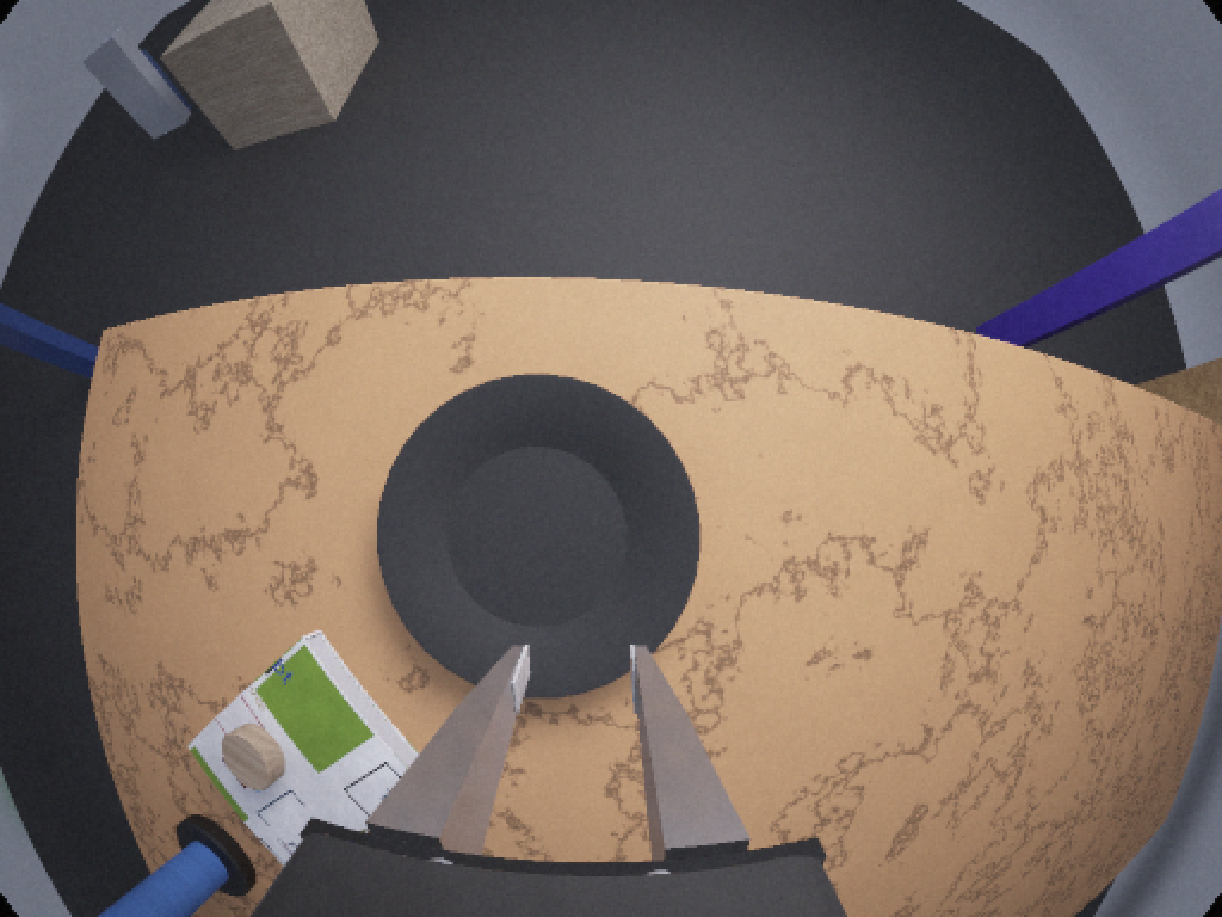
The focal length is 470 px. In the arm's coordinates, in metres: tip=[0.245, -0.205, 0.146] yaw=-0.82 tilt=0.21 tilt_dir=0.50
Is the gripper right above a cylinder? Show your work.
Cylinder: pixel (254, 755)
Where the gripper would land: (580, 601)
Gap right in the image ≈ -0.218 m
Gap up in the image ≈ -0.113 m
Image right, in the arm's axes = (cos(yaw), sin(yaw)) = (cos(-0.82), sin(-0.82)) = (0.682, -0.731)
Image up, in the arm's axes = (-sin(yaw), cos(yaw)) = (0.731, 0.682)
Move = gap right × image right + gap up × image up = -0.218 × (0.682, -0.731) + (-0.113) × (0.731, 0.682) = (-0.231, 0.082) m
Goal = tip + move = (0.245, -0.205) + (-0.231, 0.082) = (0.014, -0.123) m
Distance to move = √((-0.231)² + 0.082²) = 0.245 m
Lined up (within 0.02 m)? 0.245 ≥ 0.02, so no
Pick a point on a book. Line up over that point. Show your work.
Book: pixel (316, 746)
Where the gripper would land: (580, 601)
Gap right in the image ≈ -0.177 m
Gap up in the image ≈ -0.106 m
Image right, in the arm's axes = (cos(yaw), sin(yaw)) = (cos(-0.82), sin(-0.82)) = (0.682, -0.731)
Image up, in the arm's axes = (-sin(yaw), cos(yaw)) = (0.731, 0.682)
Move = gap right × image right + gap up × image up = -0.177 × (0.682, -0.731) + (-0.106) × (0.731, 0.682) = (-0.198, 0.057) m
Goal = tip + move = (0.245, -0.205) + (-0.198, 0.057) = (0.047, -0.148) m
Distance to move = √((-0.198)² + 0.057²) = 0.206 m
Lined up already (within 0.02 m)? 0.206 ≥ 0.02, so no
